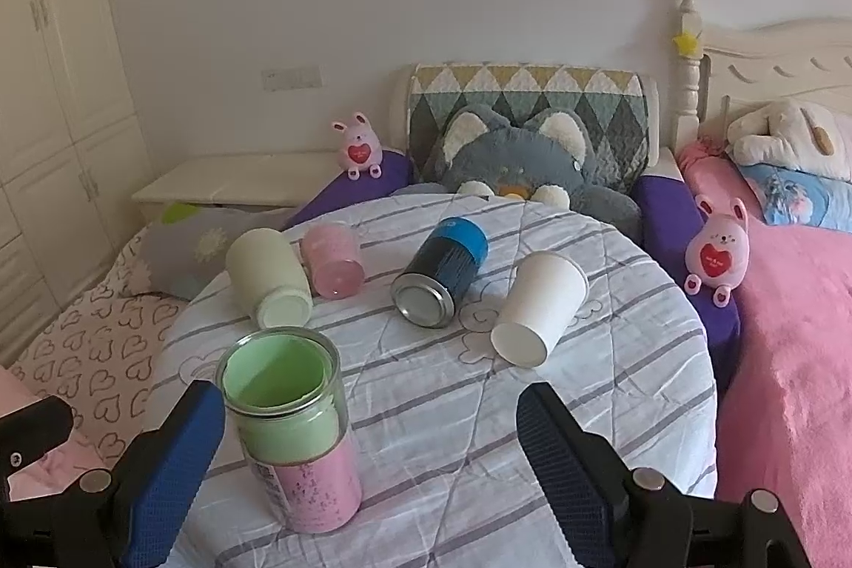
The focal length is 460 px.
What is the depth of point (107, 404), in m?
0.97
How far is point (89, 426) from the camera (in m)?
0.92
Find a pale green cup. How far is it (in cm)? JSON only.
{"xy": [263, 265], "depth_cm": 45.2}
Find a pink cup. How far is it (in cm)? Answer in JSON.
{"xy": [329, 248], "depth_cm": 48.5}
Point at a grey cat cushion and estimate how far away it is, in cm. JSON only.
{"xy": [481, 148], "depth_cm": 106.1}
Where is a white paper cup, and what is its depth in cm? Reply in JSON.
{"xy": [551, 285], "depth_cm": 36.7}
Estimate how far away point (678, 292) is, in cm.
41.4
